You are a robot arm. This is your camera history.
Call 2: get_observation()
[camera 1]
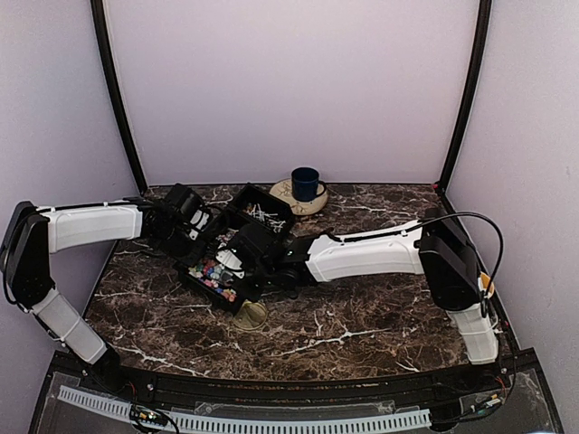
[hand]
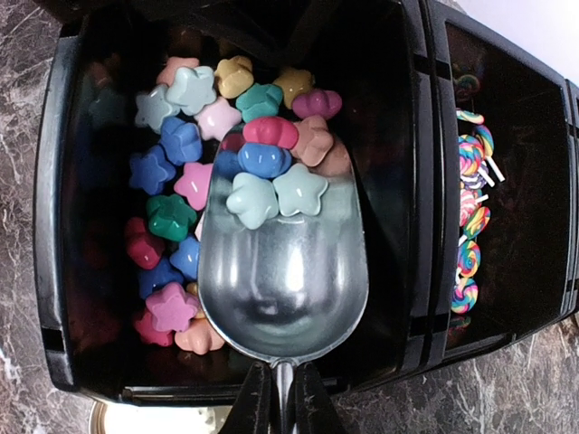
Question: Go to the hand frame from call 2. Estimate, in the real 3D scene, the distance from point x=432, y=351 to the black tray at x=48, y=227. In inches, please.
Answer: Approximately 4.9 in

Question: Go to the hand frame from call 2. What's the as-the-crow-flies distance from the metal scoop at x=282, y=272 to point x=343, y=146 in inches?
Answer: Approximately 2.4 in

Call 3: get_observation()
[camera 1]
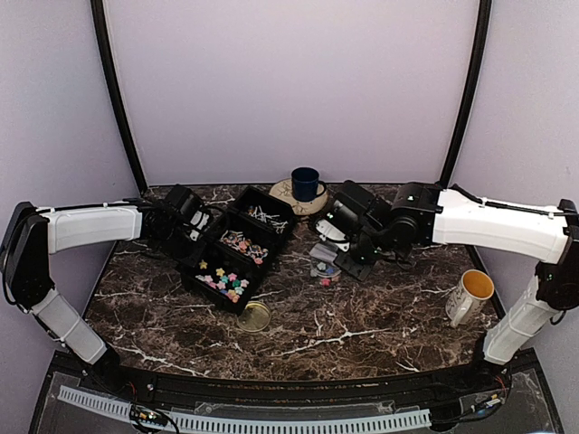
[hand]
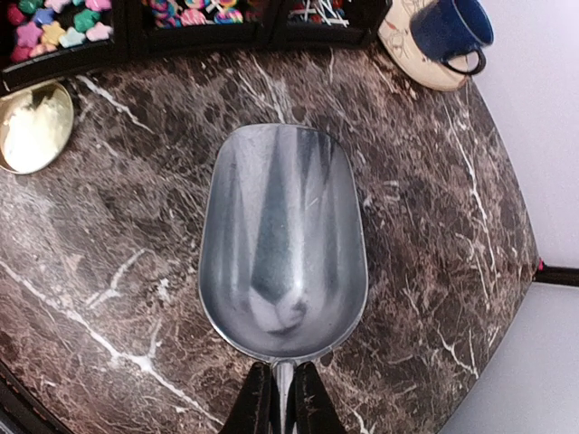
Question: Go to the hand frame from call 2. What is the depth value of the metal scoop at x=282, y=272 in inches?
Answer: Approximately 4.6 in

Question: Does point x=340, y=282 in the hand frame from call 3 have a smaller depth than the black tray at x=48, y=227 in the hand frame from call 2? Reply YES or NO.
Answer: NO

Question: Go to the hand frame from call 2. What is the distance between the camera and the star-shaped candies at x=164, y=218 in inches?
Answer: Approximately 5.0 in

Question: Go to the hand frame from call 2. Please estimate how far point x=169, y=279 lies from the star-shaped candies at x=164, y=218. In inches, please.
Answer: Approximately 1.1 in

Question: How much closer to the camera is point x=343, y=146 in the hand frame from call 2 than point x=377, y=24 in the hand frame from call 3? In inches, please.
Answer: 5.3 in

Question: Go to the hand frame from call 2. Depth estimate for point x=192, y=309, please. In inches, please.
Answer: Approximately 4.9 in

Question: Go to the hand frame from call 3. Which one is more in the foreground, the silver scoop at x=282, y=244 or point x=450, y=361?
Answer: The silver scoop at x=282, y=244

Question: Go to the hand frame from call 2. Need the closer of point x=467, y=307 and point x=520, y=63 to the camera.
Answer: Point x=520, y=63

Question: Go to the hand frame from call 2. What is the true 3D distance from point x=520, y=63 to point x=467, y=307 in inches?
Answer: Approximately 6.1 in

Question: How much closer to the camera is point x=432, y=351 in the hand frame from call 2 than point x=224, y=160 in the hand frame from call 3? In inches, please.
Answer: 1.1 in

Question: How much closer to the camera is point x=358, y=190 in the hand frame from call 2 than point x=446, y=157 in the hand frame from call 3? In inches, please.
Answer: 9.7 in

